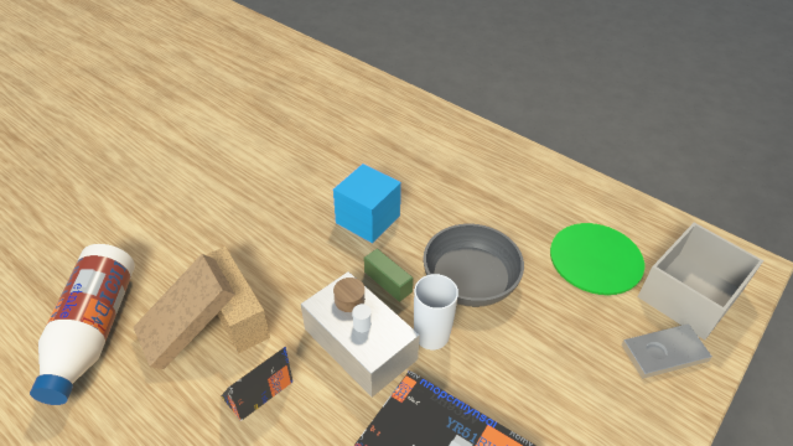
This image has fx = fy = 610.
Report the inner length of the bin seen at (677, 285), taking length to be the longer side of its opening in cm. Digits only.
8
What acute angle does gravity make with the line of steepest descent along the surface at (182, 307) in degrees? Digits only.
55
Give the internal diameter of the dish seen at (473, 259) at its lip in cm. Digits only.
10
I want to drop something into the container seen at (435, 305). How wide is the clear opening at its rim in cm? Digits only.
4
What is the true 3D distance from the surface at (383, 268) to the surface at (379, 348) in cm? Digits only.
11
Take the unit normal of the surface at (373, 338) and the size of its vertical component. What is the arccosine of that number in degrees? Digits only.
0
